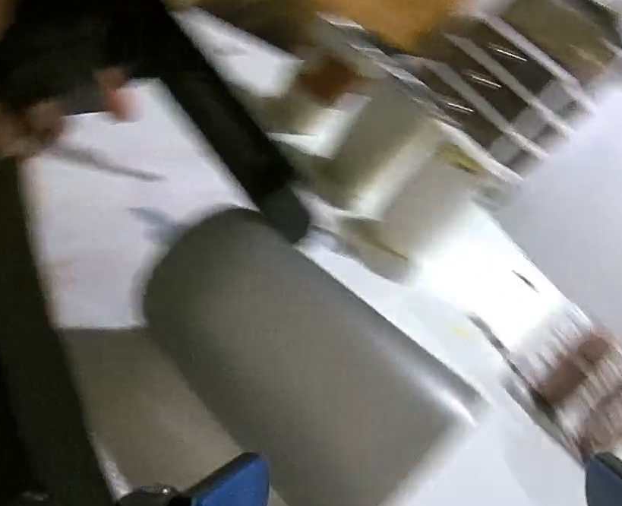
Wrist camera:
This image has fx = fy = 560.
How far back from the lens is pixel [462, 321] (cm)? Answer: Relative to the camera, pixel [462, 321] sits at a depth of 42.9 cm.
For this image, determine the depth of pixel [440, 78]. Measure in cm. Answer: The camera sees pixel [440, 78] at a depth of 134.3 cm.
Which has the larger depth value, pixel [132, 7] or pixel [373, 114]? Answer: Of the two, pixel [132, 7] and pixel [373, 114], the farther is pixel [373, 114].
Please tell me whether pixel [67, 185] or pixel [220, 93] is farther from the camera. Answer: In this photo, of pixel [67, 185] and pixel [220, 93], the more distant one is pixel [67, 185].
Does pixel [95, 82] fall at a range of less than 30 cm from the camera? Yes or no? Answer: Yes.
How far is pixel [440, 78] from pixel [462, 321] (cm)? Answer: The segment joining pixel [440, 78] and pixel [462, 321] has a length of 105.6 cm.
